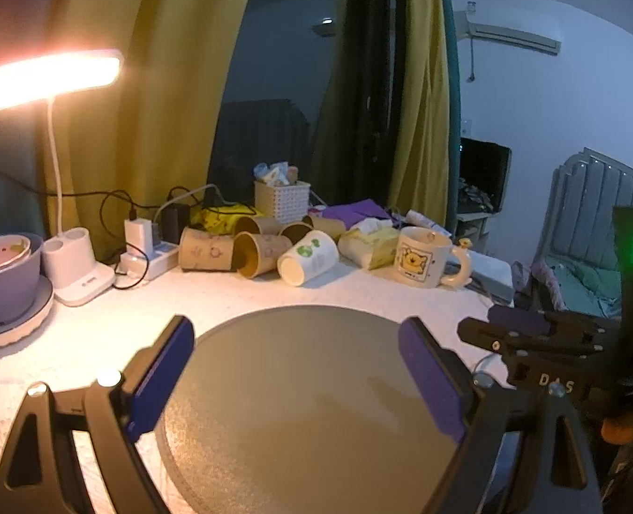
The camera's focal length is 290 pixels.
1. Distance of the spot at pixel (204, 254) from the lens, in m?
It's 0.420 meters away.
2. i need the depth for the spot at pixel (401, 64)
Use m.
1.007 meters.
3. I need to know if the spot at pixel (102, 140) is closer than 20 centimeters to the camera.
no
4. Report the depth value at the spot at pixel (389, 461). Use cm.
Its depth is about 18.2 centimeters.
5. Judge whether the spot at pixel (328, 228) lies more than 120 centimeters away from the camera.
no
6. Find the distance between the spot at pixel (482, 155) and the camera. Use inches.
Approximately 64.4 inches.
